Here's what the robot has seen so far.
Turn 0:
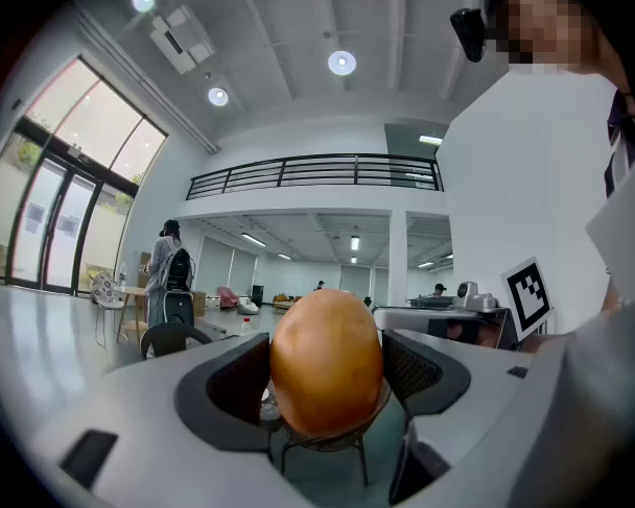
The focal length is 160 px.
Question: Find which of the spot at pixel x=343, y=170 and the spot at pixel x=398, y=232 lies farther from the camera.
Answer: the spot at pixel x=343, y=170

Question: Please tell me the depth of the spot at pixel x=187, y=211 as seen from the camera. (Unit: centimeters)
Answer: roughly 315cm

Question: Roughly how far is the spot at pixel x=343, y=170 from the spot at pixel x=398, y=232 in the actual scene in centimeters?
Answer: roughly 148cm

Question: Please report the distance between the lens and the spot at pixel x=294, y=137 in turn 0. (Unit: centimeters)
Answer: roughly 314cm

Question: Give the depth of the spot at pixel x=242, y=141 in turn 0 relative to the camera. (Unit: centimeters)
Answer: roughly 350cm

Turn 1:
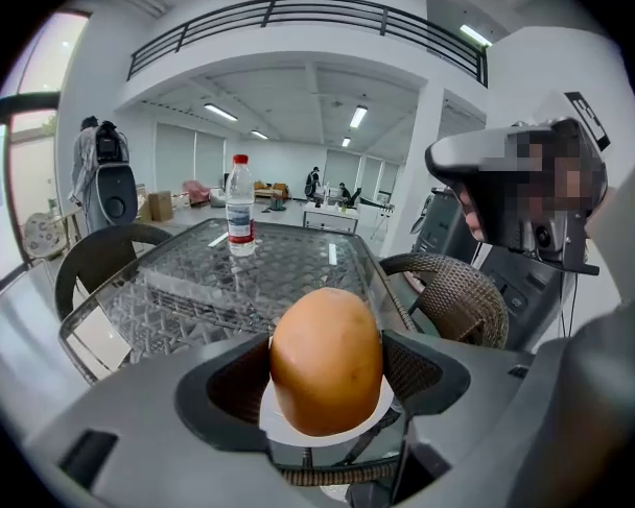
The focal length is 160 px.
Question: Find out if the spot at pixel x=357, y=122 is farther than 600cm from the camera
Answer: nope

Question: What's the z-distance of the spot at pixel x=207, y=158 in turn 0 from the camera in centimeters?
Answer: roughly 376cm

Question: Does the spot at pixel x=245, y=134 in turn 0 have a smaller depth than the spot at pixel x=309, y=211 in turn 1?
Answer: nope

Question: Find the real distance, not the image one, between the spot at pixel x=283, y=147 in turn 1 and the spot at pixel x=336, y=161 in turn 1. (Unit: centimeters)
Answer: roughly 212cm

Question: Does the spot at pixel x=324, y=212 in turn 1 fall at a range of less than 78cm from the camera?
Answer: nope

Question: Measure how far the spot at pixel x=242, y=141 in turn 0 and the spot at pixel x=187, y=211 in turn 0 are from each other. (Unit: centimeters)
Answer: roughly 229cm

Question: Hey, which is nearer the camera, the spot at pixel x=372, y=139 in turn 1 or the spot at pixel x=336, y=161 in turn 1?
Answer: the spot at pixel x=372, y=139 in turn 1

